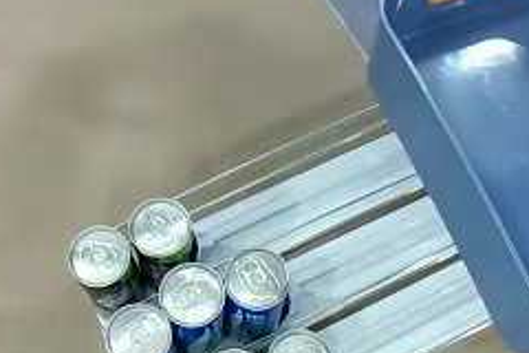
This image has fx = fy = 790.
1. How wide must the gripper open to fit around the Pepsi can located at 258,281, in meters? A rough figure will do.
0.05m
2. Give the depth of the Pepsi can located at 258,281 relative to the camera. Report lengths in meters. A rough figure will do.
0.62m
